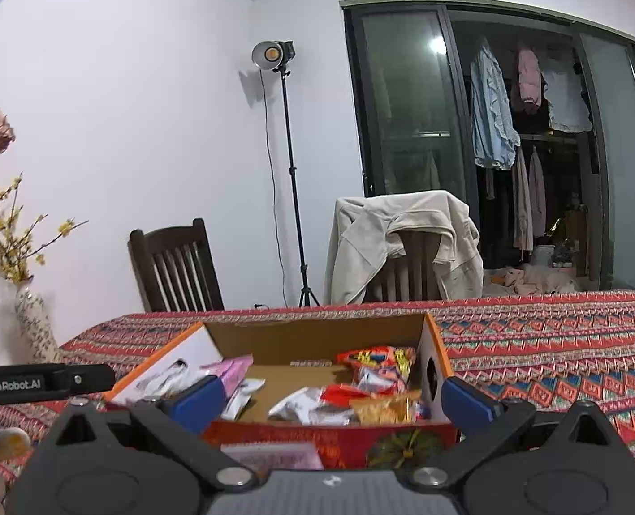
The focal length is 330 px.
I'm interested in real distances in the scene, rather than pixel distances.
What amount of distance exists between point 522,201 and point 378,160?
1646mm

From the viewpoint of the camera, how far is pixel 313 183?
1851 mm

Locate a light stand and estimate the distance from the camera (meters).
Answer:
[292,168], 1.793 meters

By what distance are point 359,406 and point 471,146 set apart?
1925mm

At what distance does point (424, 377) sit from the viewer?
33.3 centimetres

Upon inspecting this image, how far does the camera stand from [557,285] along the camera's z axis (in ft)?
8.430

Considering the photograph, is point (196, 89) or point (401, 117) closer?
point (196, 89)

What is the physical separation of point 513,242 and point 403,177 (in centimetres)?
168.0

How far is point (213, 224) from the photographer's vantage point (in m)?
1.353

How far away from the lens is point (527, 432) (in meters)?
0.065

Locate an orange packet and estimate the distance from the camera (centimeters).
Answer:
(387, 409), 23.9 centimeters

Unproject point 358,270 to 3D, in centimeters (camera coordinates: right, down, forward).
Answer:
(14.3, 4.3, 115.5)

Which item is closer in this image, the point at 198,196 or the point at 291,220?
the point at 198,196

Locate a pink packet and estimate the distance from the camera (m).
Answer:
[273,456], 0.188 m

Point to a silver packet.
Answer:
(306, 405)

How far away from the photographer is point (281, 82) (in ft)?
5.733

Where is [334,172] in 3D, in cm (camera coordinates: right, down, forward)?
(9.5, -48.5, 185.9)

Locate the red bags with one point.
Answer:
(378, 362)

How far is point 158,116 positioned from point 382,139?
1.308 m

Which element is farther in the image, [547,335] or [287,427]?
[547,335]

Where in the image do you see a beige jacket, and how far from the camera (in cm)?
[396, 242], 115.0 cm

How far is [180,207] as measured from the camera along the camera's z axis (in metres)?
1.142

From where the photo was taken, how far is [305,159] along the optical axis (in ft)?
6.004
